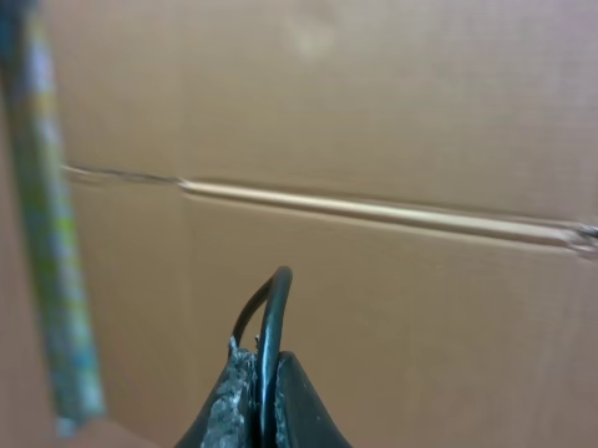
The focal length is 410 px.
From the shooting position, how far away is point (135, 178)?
47.6 cm

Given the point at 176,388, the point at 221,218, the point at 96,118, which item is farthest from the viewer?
the point at 176,388

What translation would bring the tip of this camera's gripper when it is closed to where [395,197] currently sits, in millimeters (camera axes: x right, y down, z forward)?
(87, -57, 253)

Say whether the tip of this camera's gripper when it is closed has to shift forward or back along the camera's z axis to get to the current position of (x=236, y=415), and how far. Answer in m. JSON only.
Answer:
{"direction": "back", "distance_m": 0.032}

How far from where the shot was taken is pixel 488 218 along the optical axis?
1.053 feet

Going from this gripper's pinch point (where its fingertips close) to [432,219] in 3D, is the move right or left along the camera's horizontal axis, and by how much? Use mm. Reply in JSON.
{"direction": "right", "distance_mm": 116}

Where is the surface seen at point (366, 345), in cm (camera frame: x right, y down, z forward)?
(6.6, 12.0, 40.3)

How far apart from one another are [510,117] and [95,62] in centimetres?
43.5

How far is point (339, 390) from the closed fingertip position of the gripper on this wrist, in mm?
372

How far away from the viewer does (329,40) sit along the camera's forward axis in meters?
0.336

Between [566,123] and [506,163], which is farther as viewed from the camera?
[506,163]

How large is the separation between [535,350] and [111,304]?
51.7 cm

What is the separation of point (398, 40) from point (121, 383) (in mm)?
608

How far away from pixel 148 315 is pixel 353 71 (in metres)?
0.410

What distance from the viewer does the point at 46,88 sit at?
0.500m

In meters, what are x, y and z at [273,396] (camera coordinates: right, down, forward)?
(-0.005, 0.031, 0.073)

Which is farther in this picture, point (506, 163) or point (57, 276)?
point (57, 276)

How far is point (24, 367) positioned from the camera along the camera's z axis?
1.762ft

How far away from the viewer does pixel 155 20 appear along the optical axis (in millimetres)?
404

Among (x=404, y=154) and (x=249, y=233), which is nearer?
(x=404, y=154)

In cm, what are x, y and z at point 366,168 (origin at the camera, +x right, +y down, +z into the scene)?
(5.8, -4.8, 35.2)

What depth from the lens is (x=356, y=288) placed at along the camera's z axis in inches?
15.27

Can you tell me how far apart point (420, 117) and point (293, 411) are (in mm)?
297

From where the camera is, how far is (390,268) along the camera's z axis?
1.207 ft

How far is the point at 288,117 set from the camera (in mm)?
370

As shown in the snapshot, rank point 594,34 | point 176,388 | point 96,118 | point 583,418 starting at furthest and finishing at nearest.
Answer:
1. point 176,388
2. point 96,118
3. point 583,418
4. point 594,34

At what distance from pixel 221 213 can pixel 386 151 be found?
18.9 centimetres
